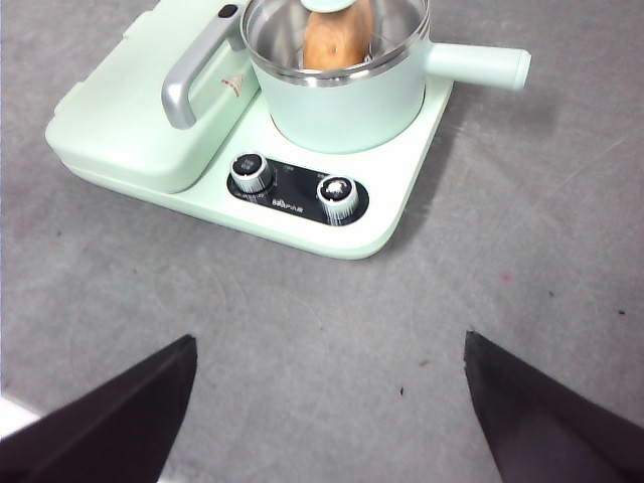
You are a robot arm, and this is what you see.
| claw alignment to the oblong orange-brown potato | 0.1 in to the right and 3.5 in up |
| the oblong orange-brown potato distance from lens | 15.0 in |
